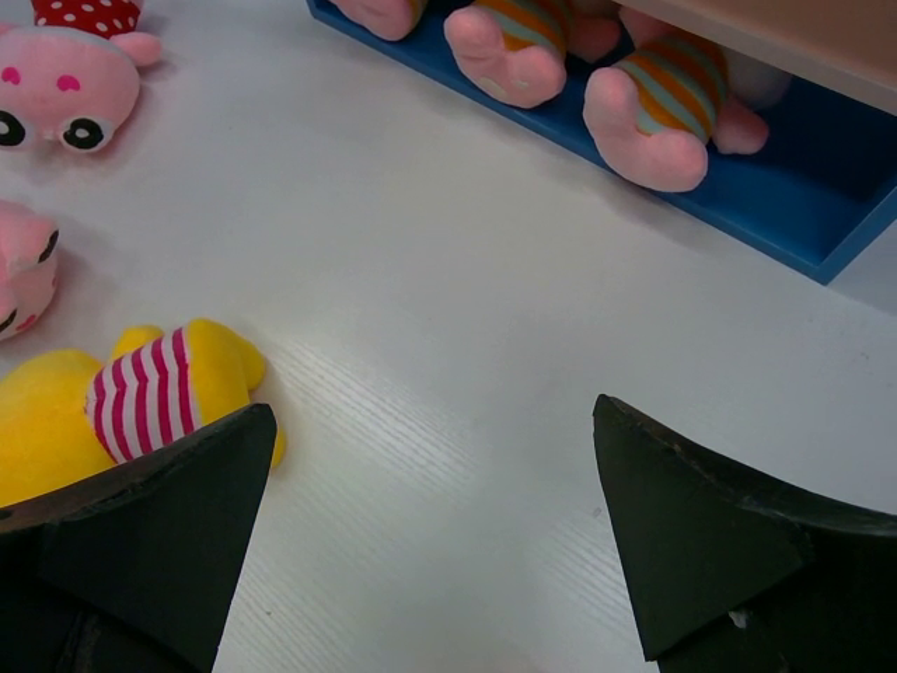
[request] Compute the position of the plush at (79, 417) relative to the camera in centimetres. Axis convention: x right, y down, z forward.
[reply] -20.4, 4.2, 30.0
